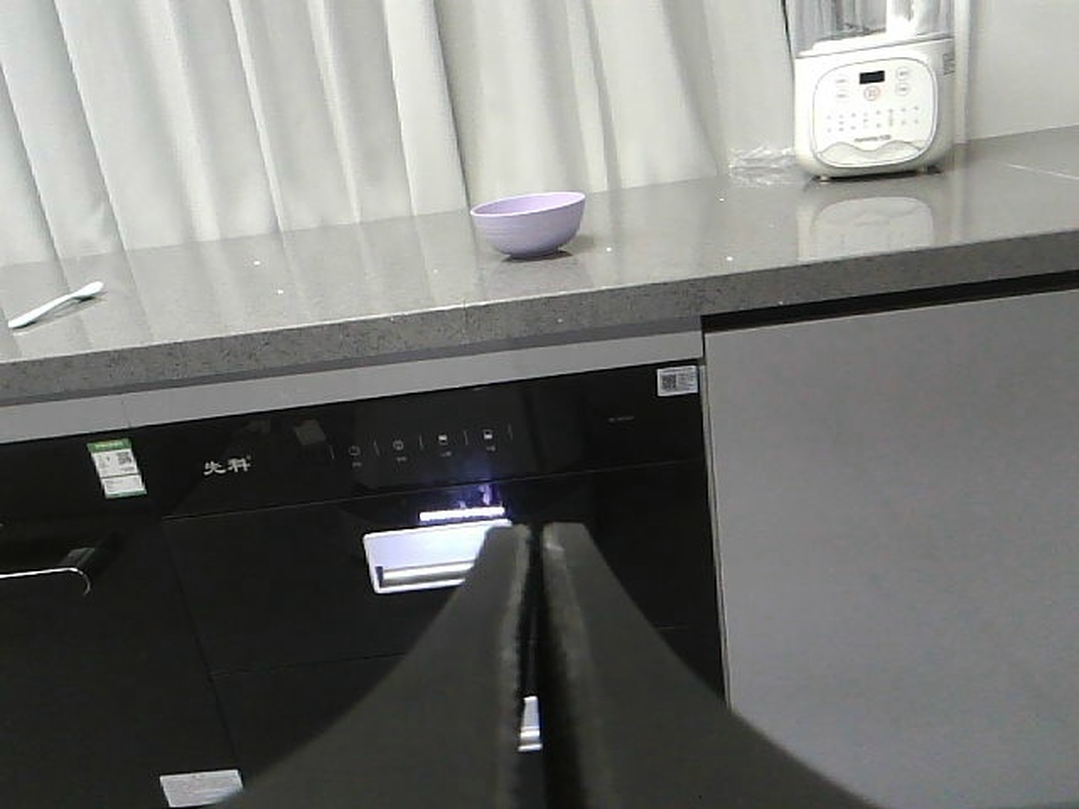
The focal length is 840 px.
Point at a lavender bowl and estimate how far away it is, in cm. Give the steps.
Location: (526, 226)
Opposite edges: (479, 230), (578, 221)
Apparent size = √((578 - 479)² + (230 - 221)²) = 99 px
Real size ≈ 11.2 cm
Depth = focal length · real size / apparent size = 840 · 11.2 / 99 = 95.0 cm
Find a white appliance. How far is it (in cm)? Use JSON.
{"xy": [874, 59], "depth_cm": 107.6}
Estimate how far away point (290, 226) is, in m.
1.434
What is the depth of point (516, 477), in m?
0.891
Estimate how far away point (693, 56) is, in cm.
134.7
